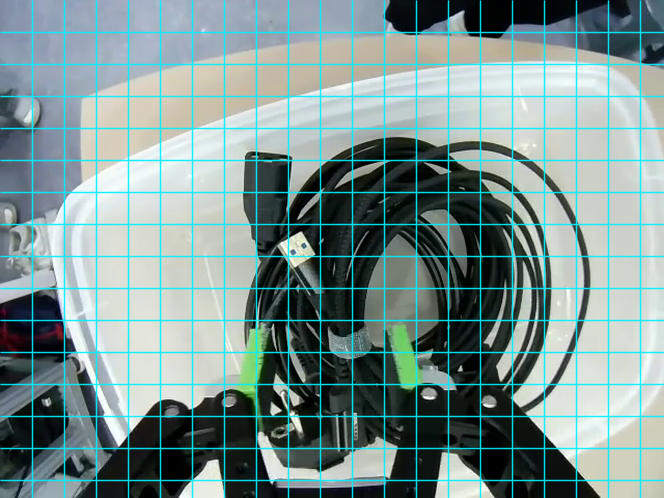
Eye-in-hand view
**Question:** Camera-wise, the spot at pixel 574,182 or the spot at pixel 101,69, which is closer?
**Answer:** The spot at pixel 574,182

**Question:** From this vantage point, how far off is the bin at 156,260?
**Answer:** Around 24.8 cm

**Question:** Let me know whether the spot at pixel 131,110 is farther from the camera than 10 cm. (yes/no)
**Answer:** Yes

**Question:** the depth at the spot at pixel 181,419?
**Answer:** Around 9.4 cm

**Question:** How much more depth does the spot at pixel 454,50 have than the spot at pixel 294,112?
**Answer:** Around 9.7 cm

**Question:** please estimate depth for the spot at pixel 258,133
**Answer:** Around 16.1 cm

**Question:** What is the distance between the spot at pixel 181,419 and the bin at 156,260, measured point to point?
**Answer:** Around 17.9 cm

